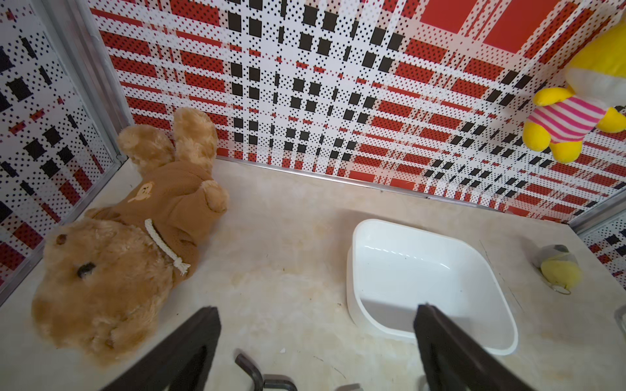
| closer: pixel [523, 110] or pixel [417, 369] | pixel [417, 369] |
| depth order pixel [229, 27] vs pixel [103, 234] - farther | pixel [229, 27] |
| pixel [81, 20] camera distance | 319 millimeters |
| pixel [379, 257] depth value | 413 millimeters |
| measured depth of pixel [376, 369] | 300 millimeters |
